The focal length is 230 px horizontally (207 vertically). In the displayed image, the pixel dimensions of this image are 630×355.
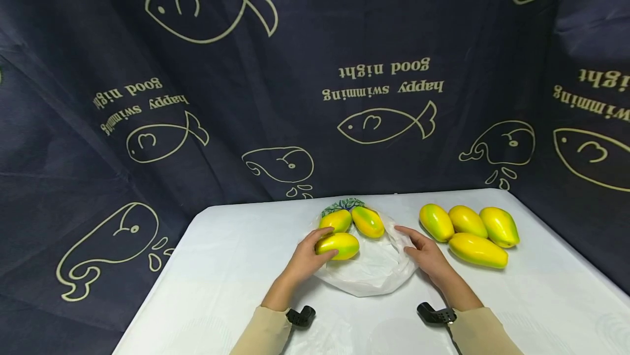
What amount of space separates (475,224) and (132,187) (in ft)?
2.641

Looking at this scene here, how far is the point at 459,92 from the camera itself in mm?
491

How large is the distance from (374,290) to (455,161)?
1.457 feet

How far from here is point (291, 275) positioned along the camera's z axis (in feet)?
1.470

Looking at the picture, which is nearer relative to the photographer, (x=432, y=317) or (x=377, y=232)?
(x=432, y=317)

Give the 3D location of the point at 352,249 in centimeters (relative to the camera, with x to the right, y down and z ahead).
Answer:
(9.0, 19.2, 55.3)

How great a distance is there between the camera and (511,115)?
55.5cm

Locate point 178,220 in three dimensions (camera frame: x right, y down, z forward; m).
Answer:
(-0.408, 0.143, 0.690)

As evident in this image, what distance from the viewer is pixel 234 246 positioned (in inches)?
24.61

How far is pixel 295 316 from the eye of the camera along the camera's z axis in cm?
43.1

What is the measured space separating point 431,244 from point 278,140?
449 mm

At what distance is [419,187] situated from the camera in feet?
2.449

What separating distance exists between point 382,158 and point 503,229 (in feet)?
1.103

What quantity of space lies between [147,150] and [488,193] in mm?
988

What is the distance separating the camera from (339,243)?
0.544m

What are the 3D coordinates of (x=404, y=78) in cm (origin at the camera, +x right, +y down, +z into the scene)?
(18.5, -22.7, 47.6)

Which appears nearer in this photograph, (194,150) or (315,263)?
(315,263)

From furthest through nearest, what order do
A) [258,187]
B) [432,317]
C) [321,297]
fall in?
[258,187]
[321,297]
[432,317]

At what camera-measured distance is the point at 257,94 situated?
1.659 feet

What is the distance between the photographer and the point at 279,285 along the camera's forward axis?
440 mm

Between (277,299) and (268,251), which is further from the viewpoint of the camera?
(268,251)

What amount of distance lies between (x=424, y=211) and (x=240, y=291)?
1.656ft

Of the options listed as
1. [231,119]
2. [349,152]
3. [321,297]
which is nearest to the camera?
[321,297]
